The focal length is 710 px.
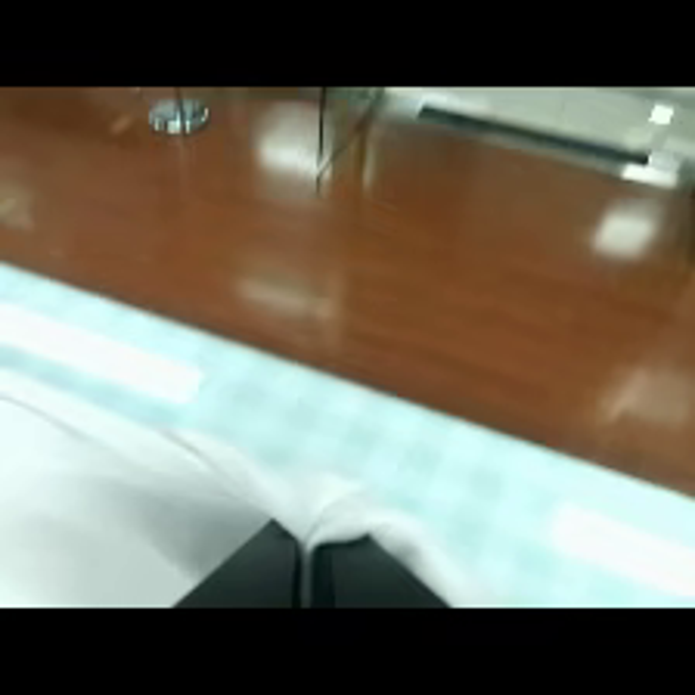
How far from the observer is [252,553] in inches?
6.08

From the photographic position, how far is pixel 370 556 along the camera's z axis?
0.158 metres
